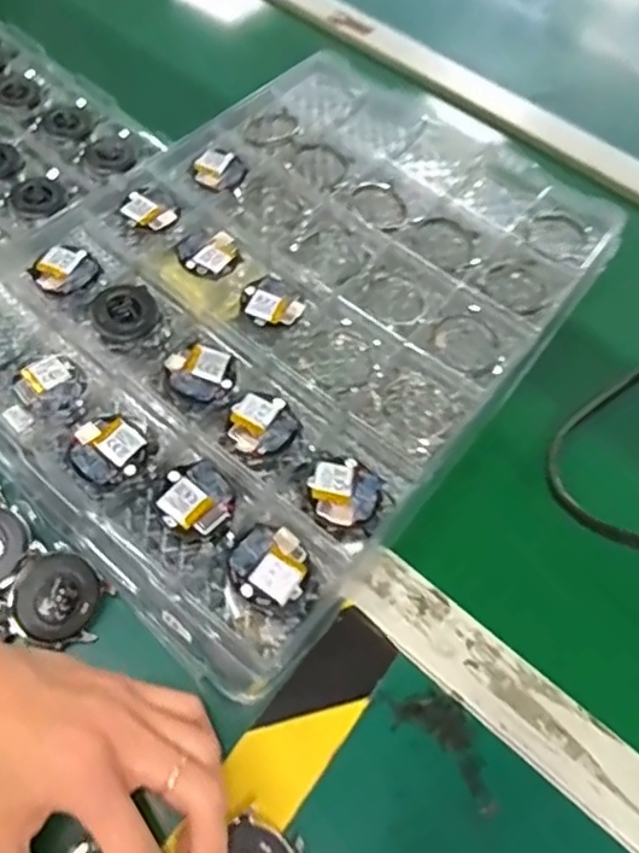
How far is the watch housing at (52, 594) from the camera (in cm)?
35.3
